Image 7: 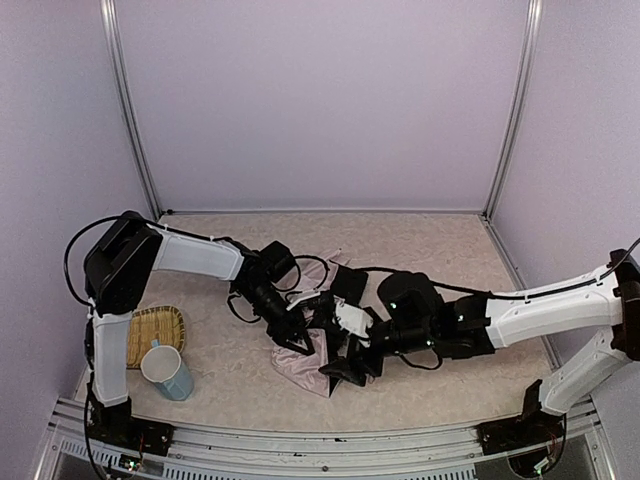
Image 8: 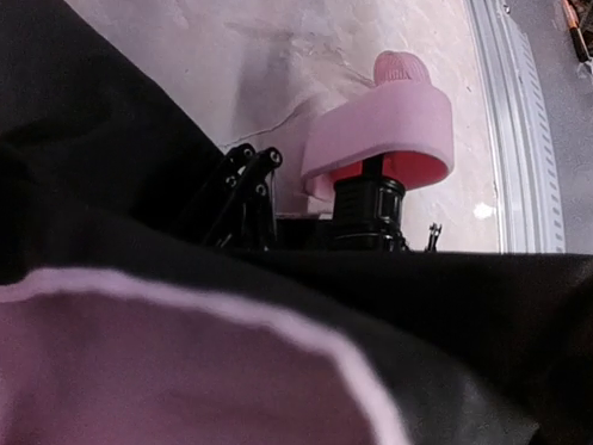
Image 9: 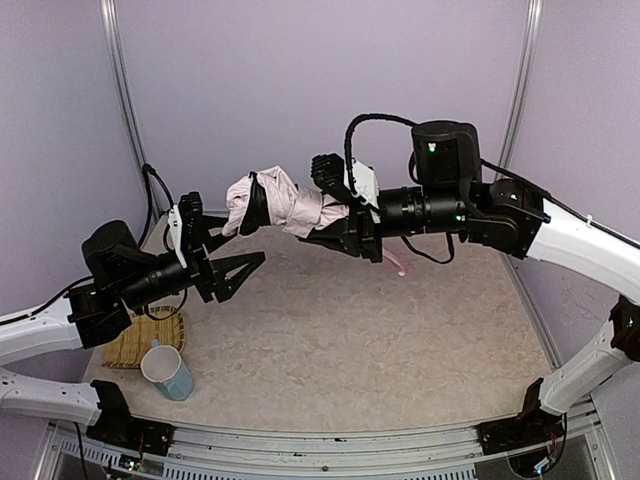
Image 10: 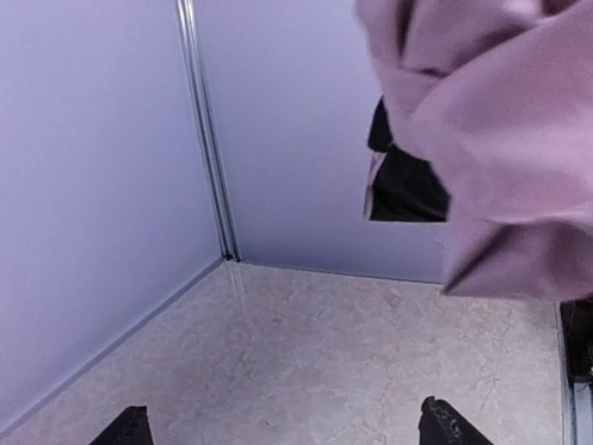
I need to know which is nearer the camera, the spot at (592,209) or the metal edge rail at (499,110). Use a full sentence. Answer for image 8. The spot at (592,209) and the metal edge rail at (499,110) differ in depth, and the closer of them is the metal edge rail at (499,110).
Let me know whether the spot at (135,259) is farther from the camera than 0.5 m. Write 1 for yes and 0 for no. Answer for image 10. 1
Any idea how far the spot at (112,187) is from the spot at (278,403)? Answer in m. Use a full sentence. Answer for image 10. The real-world distance between the spot at (112,187) and the spot at (278,403) is approximately 0.481 m.
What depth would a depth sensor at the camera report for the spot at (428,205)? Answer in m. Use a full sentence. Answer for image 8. Judging by eye, the spot at (428,205) is 0.193 m from the camera.
